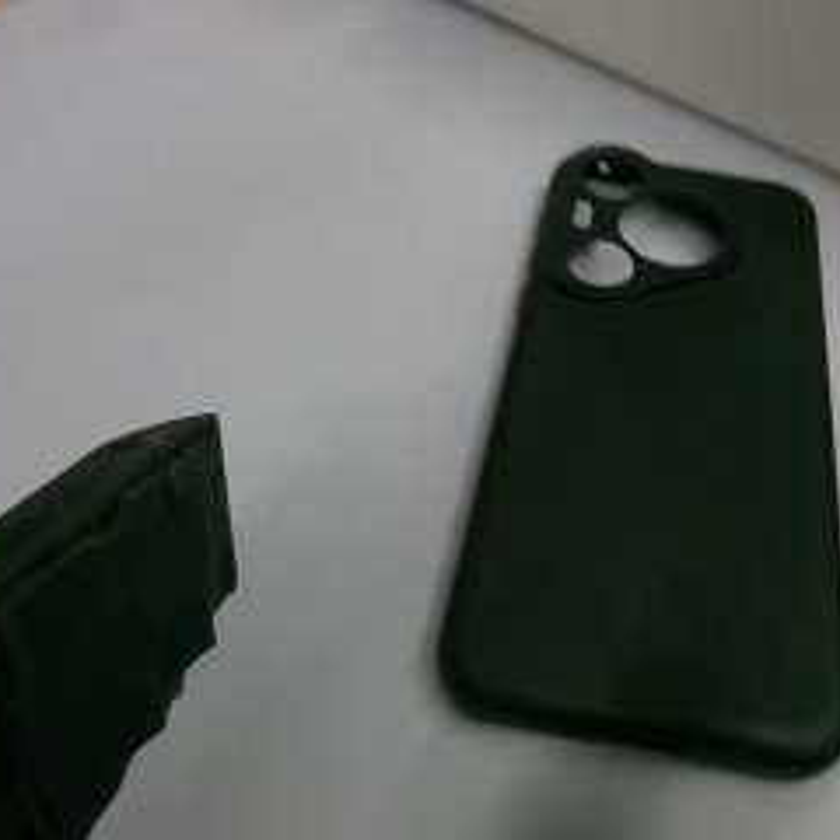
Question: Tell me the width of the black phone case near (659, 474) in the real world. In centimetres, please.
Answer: 7.5 centimetres.

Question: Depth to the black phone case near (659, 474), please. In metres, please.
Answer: 0.163 metres.

